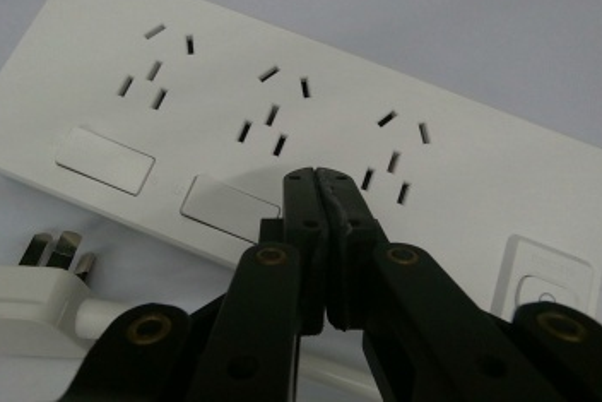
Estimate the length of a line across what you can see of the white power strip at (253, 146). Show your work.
Actual size ≈ 20.9 cm
Edge pixels: (12, 56), (599, 275)
Apparent size = √((599 - 12)² + (275 - 56)²) = 627 px
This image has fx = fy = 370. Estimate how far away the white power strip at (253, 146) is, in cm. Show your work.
Depth = focal length × actual size / apparent size = 370 × 20.9 / 627 = 12.3 cm
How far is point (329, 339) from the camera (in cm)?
13.4
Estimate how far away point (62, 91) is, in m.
0.125
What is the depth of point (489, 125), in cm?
12.9
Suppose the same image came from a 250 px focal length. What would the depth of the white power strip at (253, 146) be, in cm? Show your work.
Depth = focal length × actual size / apparent size = 250 × 20.9 / 627 = 8.3 cm
